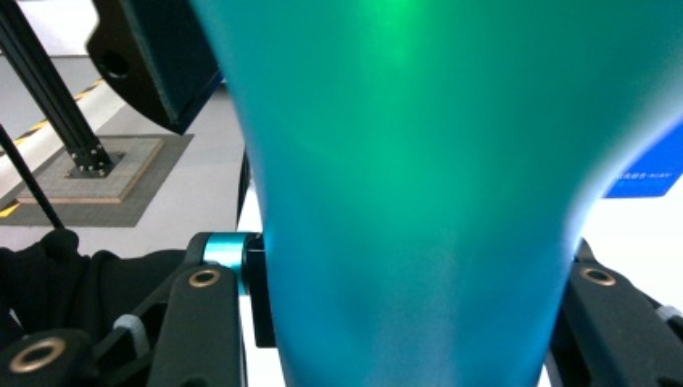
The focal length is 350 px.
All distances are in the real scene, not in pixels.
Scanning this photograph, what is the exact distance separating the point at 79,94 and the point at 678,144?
8.670 feet

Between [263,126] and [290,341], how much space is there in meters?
0.046

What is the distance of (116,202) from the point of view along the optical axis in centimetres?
131.5

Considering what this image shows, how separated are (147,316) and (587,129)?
82 millimetres

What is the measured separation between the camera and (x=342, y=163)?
1.80 inches

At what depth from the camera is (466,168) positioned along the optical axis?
4.3 cm

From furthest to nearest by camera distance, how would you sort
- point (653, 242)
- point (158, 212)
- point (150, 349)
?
point (158, 212), point (653, 242), point (150, 349)

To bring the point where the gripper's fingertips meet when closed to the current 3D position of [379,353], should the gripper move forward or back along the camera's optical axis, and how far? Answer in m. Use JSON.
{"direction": "back", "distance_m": 0.051}

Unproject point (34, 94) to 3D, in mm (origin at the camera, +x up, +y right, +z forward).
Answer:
(352, -1092, 1240)

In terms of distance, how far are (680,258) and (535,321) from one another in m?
0.307

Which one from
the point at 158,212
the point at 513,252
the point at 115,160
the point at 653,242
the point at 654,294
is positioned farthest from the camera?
the point at 115,160

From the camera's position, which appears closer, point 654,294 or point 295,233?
point 295,233

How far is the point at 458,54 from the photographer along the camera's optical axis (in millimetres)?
37

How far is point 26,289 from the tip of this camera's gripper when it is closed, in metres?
0.340

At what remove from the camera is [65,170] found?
1.472 m

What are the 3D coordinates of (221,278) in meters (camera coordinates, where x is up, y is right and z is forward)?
(-0.018, -0.025, 0.073)

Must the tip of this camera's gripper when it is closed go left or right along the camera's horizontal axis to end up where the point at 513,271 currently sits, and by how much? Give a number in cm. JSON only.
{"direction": "right", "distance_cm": 1.7}

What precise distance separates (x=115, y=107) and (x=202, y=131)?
0.662 meters

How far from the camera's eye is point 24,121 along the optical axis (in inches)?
71.39

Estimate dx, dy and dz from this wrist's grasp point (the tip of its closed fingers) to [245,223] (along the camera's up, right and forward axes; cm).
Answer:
(-2.1, -9.4, 20.2)

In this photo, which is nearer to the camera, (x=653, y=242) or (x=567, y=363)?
(x=567, y=363)

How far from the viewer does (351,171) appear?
0.151ft

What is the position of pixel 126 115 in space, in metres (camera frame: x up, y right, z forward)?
(0.418, -1.154, 1.872)

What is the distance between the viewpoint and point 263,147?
0.052 m

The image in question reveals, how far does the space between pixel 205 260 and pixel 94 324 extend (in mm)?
299

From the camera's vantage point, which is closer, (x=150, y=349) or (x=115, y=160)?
(x=150, y=349)

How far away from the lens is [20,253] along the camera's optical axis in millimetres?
330
